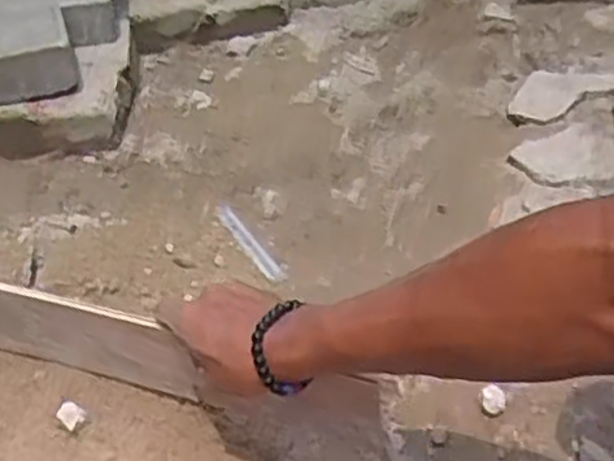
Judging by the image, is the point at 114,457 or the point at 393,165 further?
the point at 393,165

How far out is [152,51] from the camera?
1.121 metres

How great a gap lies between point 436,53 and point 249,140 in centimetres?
27.1

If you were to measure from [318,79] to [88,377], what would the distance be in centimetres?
50.0

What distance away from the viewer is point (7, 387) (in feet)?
2.349

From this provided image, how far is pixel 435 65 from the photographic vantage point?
105.2 cm

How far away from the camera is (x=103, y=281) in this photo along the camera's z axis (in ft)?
2.700

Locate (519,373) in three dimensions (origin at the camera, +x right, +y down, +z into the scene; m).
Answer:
(0.112, 0.075, 0.447)

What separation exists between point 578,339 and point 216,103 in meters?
0.706

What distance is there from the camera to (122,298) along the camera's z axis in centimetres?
80.9

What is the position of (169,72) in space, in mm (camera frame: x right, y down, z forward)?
(-177, -204, 1086)

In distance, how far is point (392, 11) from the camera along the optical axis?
43.65 inches

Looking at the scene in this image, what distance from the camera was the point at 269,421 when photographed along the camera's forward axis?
69.7 cm

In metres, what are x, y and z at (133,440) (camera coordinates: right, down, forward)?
(-0.141, 0.170, 0.675)

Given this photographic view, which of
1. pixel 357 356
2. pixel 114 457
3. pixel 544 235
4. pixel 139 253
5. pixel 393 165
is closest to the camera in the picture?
pixel 544 235

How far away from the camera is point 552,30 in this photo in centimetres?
106.5

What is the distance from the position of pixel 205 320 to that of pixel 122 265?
289mm

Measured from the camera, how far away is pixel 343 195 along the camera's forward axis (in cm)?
90.9

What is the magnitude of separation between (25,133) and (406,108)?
0.442 m

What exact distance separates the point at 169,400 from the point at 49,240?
9.88 inches

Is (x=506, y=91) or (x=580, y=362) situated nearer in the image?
(x=580, y=362)

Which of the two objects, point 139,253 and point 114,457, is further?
point 139,253

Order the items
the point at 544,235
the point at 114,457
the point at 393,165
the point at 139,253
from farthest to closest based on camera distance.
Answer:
1. the point at 393,165
2. the point at 139,253
3. the point at 114,457
4. the point at 544,235
